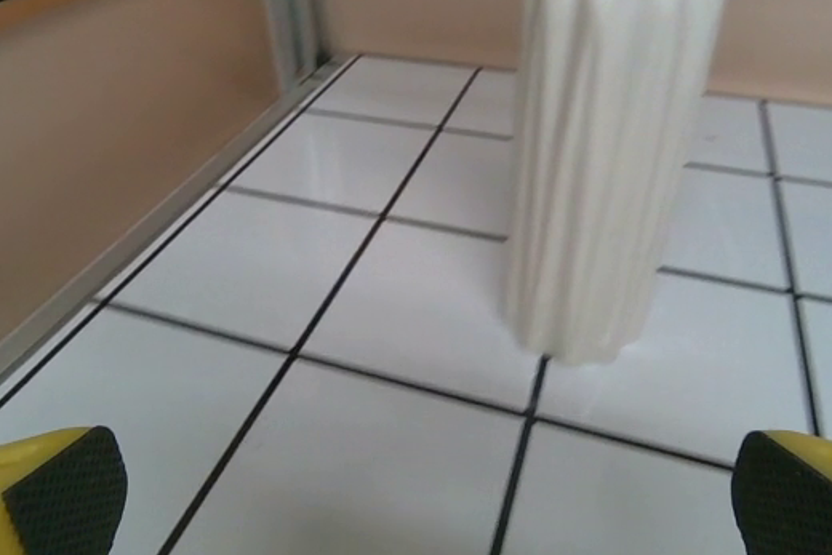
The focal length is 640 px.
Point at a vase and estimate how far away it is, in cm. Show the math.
Position in the image: (615, 114)
Endpoints: (517, 84), (698, 108)
Size in pixels = sqrt((698 - 517)**2 + (108 - 84)**2) = 183 px
True size ~ 5.5 cm
Depth = focal length * true size / size in pixels = 640 * 5.5 / 183 = 19.2 cm
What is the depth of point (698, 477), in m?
0.214
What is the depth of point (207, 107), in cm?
45.8
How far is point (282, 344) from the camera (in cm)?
26.8
